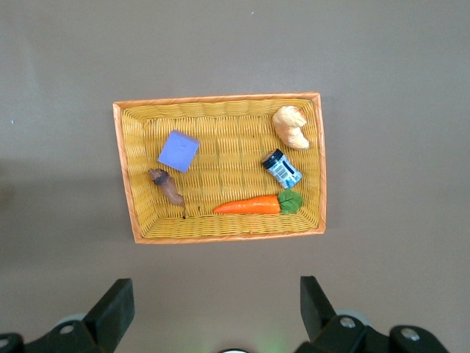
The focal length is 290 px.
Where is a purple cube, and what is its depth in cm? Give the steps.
Position in the image: (180, 148)
Edges: (171, 167), (186, 134)
Span in pixels = √((186 − 171)² + (167 − 134)²) = 36 px
Real span ≈ 7.0 cm
Depth = focal length × real span ÷ span in pixels = 290 × 7.0 ÷ 36 = 56.4 cm
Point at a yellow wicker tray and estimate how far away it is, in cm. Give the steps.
Position in the image: (232, 125)
Edges: (122, 173), (325, 163)
Span in pixels = √((325 − 122)² + (173 − 163)²) = 203 px
Real span ≈ 39.5 cm
Depth = focal length × real span ÷ span in pixels = 290 × 39.5 ÷ 203 = 56.4 cm
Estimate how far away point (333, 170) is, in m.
0.627
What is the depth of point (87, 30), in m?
0.564
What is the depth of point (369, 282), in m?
0.676
